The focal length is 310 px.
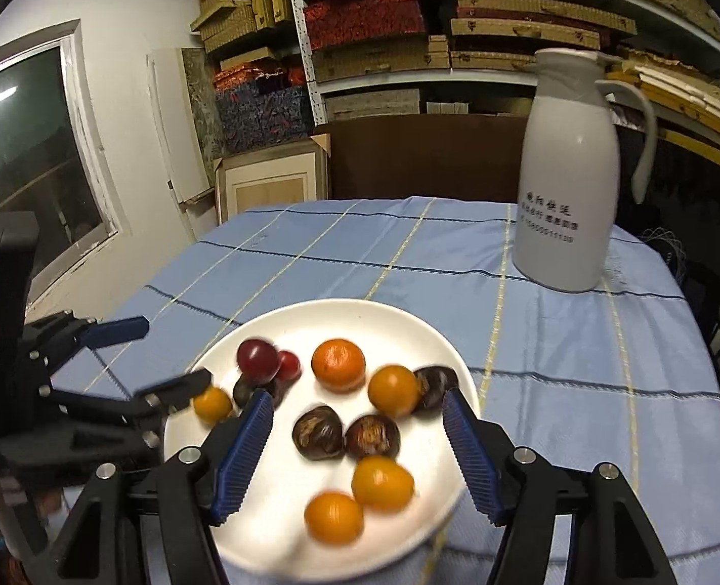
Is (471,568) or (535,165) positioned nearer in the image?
(471,568)

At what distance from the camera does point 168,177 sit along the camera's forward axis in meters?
1.209

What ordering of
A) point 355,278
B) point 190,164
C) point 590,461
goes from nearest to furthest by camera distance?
point 590,461 → point 355,278 → point 190,164

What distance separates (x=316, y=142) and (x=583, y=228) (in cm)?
110.0

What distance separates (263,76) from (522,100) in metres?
1.184

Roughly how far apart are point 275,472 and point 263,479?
0.038 feet

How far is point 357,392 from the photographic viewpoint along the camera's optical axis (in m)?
0.258

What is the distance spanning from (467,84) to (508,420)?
1.166m

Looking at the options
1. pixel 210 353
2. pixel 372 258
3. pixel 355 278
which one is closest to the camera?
pixel 210 353

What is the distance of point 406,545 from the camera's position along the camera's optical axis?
0.426ft

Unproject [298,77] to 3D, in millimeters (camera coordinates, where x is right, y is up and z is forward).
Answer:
(-286, 1026, 1202)

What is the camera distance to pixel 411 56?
2.842ft

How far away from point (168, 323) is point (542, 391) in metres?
0.482

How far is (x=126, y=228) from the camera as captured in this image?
1.092 m

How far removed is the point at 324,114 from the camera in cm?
114.6

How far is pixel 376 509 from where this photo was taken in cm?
16.0

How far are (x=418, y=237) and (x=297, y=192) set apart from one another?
0.915 m

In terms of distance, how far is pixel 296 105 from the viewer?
47.32 inches

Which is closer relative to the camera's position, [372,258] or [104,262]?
[372,258]

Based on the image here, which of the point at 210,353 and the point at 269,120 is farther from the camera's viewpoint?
the point at 269,120

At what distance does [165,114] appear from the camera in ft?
3.523

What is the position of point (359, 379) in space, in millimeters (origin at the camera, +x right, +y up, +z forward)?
(0, -71, 249)

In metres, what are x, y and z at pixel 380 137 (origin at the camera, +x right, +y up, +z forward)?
(0.077, 0.595, 1.090)
